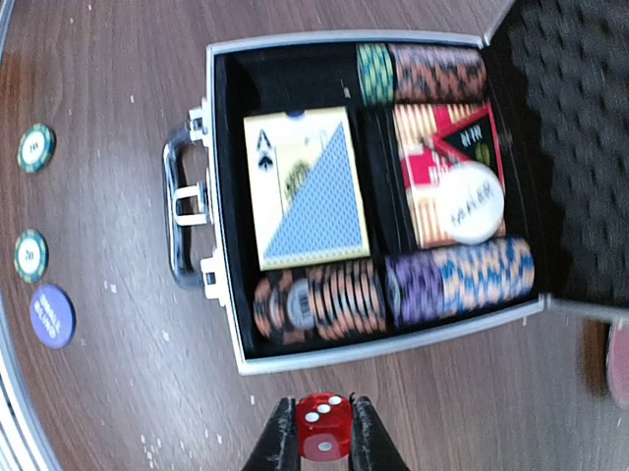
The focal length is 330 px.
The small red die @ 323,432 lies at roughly 0.078 m from the camera.
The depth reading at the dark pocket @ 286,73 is 0.213 m.
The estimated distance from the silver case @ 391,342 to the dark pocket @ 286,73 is 0.188 m.
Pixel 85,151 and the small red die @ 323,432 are 0.250 m apart.
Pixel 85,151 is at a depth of 0.207 m.
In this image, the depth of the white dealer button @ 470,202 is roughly 0.192 m.
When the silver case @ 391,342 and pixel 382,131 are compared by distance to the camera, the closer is the silver case @ 391,342.
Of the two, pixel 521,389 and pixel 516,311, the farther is pixel 521,389.
